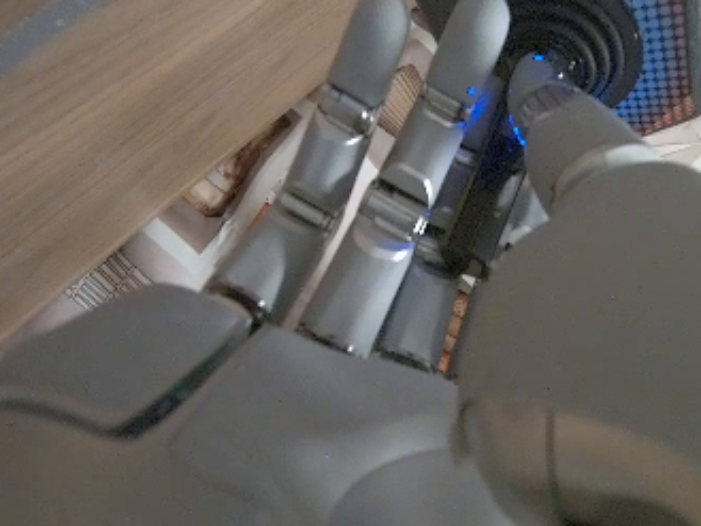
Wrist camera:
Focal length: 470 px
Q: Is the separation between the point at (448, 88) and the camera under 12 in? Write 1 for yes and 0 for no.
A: 1
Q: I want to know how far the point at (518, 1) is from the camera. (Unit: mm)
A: 138 mm
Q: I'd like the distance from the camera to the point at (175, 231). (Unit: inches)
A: 21.2 in
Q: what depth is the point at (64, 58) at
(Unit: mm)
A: 295 mm
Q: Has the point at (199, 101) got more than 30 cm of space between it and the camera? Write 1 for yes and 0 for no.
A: 1
